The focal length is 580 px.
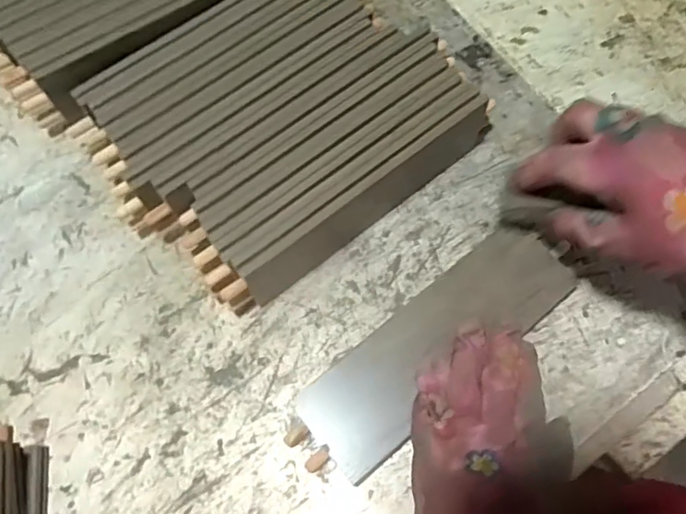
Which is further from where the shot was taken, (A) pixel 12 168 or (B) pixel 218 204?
(A) pixel 12 168

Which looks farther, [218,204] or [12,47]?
[12,47]

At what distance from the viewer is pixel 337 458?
0.358 m

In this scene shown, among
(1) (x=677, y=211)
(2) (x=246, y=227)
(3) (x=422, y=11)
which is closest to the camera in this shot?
(1) (x=677, y=211)

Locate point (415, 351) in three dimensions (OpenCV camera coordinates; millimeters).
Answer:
(48, 63, 384)

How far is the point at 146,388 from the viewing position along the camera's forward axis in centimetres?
38.9

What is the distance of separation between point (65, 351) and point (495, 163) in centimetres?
34.0

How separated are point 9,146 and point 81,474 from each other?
257 mm

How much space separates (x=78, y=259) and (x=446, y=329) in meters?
0.268

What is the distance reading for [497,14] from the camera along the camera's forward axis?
0.519 m

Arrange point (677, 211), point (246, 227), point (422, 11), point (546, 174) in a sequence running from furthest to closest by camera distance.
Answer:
1. point (422, 11)
2. point (246, 227)
3. point (546, 174)
4. point (677, 211)

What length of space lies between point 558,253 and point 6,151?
422mm

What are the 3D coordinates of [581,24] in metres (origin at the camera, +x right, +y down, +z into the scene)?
(0.216, -0.211, 0.516)

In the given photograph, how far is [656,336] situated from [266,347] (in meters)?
0.269

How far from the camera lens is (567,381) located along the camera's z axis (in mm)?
383

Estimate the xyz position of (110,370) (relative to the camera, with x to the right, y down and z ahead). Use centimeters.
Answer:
(-15.7, 7.7, 39.3)

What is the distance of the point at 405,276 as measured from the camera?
41.3 centimetres

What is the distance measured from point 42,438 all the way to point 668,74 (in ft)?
1.857

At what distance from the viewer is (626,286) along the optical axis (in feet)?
1.329

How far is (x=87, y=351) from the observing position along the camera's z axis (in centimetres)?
39.8

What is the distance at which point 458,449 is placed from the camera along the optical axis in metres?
0.331

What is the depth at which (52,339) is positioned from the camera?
401 millimetres

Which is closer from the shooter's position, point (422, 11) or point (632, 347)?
point (632, 347)
